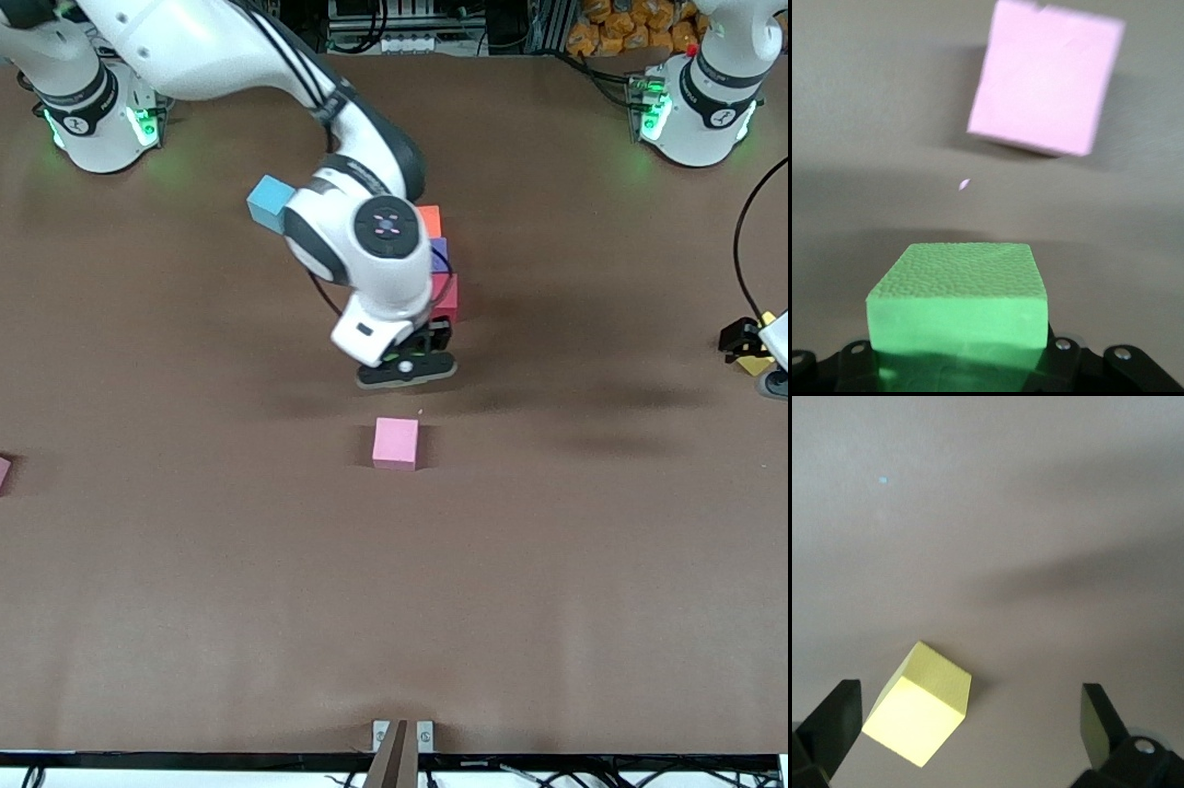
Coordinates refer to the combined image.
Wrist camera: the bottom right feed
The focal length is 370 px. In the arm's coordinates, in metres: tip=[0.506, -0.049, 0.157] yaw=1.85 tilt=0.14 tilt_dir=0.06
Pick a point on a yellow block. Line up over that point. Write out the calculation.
Yellow block: at (919, 704)
Where the gripper would land: (989, 589)
Error right in the image ≈ -0.053 m
Error up in the image ≈ -0.075 m
Image right, in the arm's axes = (cos(yaw), sin(yaw)) = (cos(1.85), sin(1.85)) = (-0.276, 0.961)
Image up, in the arm's axes = (-sin(yaw), cos(yaw)) = (-0.961, -0.276)
Move = error right · image right + error up · image up = -0.053 · (-0.276, 0.961) + (-0.075) · (-0.961, -0.276) = (0.087, -0.030) m
Goal = tip + move = (0.506, -0.049) + (0.087, -0.030) = (0.593, -0.079) m
Length of the move = √(0.087² + (-0.030)²) = 0.092 m
Already lined up (within 0.02 m)? 0.092 ≥ 0.02, so no
